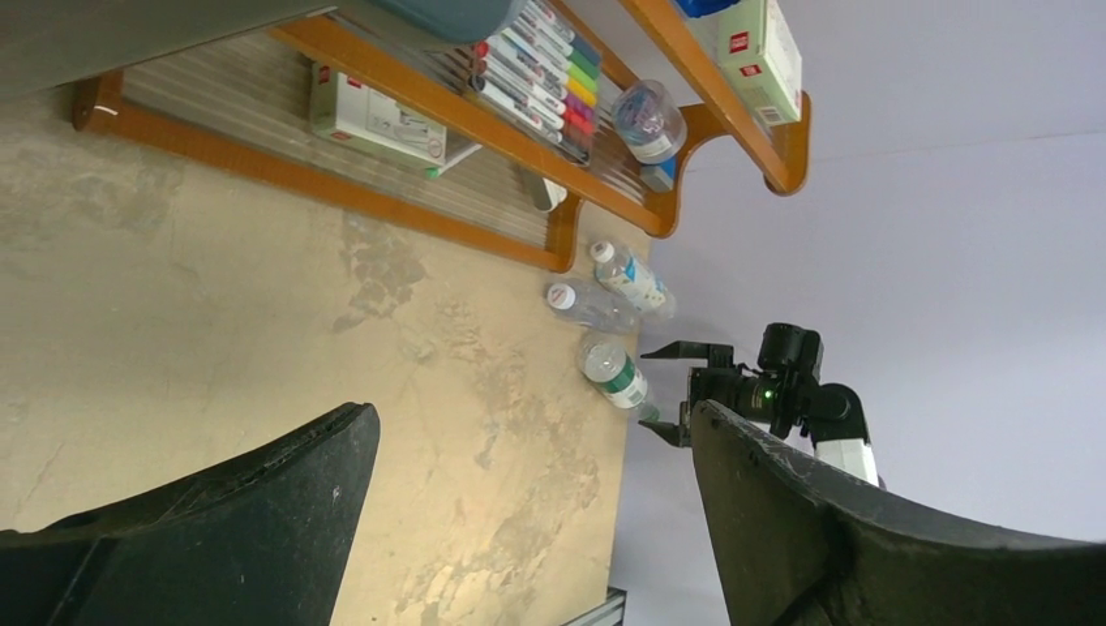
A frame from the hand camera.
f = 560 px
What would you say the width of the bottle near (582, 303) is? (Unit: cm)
About 5.5 cm.
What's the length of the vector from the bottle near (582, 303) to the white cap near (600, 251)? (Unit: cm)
The distance is about 10.3 cm.
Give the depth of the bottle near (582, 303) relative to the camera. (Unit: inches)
Somewhere near 28.2 in.
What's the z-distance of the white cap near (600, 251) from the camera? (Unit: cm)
I'd say 78.3 cm.
